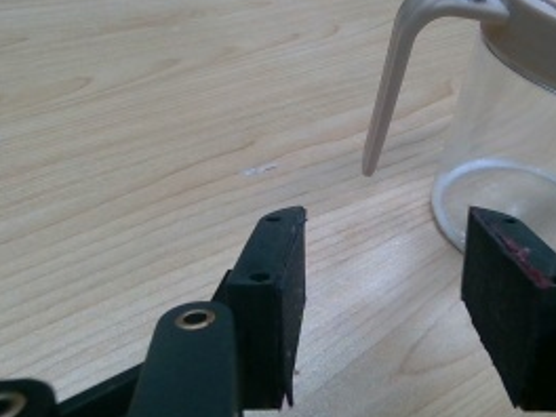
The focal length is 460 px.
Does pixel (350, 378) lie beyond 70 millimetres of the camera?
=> yes
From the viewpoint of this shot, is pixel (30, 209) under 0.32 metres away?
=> yes
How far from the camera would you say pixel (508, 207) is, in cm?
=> The depth is 14.6 centimetres.
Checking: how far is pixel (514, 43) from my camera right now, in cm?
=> It's 12.0 centimetres away.
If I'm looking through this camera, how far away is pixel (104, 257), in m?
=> Close to 0.173 metres.
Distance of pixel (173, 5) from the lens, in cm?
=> Pixel (173, 5) sits about 34.0 centimetres away.
